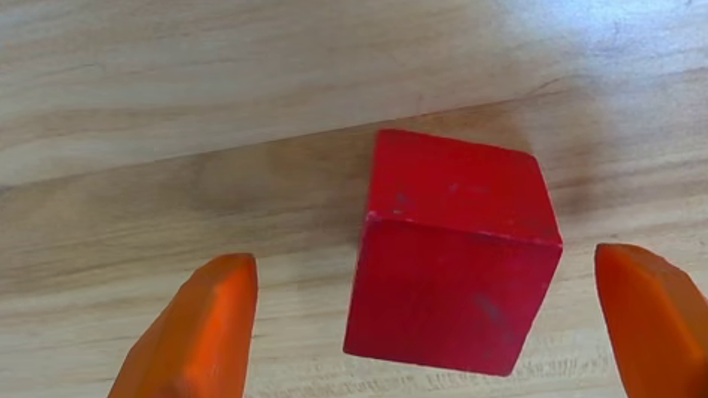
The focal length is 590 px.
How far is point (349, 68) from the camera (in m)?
0.140
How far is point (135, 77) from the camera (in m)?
0.143
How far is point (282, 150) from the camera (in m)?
0.153
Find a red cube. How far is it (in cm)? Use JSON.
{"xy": [455, 253], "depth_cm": 11.9}
